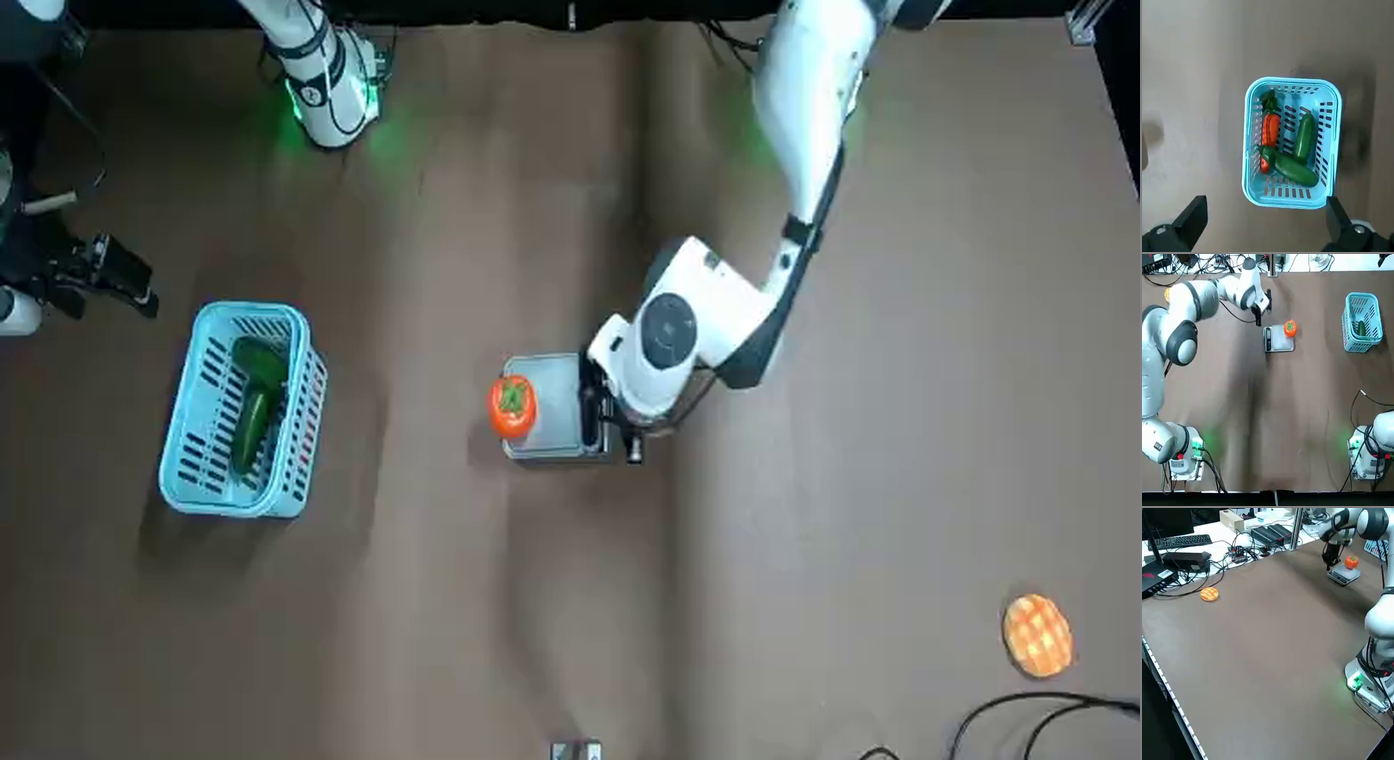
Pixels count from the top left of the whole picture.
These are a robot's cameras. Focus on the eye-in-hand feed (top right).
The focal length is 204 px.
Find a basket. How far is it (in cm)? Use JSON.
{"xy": [1289, 81], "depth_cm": 41.1}
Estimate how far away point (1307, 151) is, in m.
0.536
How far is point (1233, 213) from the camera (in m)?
0.606
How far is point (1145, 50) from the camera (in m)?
0.560
